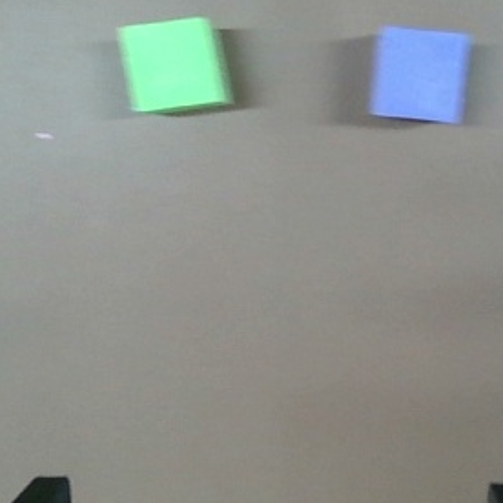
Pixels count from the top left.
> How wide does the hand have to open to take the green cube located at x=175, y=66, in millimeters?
about 69 mm
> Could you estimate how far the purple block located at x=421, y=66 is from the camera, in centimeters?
about 50 cm
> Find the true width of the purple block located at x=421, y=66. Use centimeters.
about 6 cm
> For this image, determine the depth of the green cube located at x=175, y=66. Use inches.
about 20 in
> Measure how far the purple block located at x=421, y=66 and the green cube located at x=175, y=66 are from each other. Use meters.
about 0.17 m
